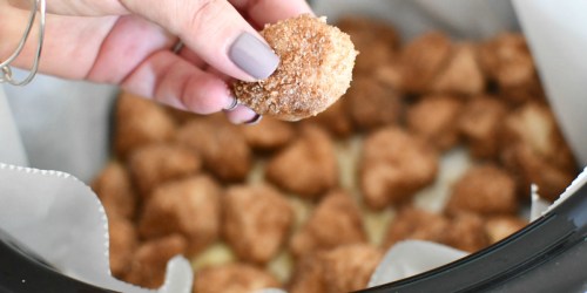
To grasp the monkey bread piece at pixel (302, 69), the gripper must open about 34mm.
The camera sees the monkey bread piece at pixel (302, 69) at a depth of 356mm.
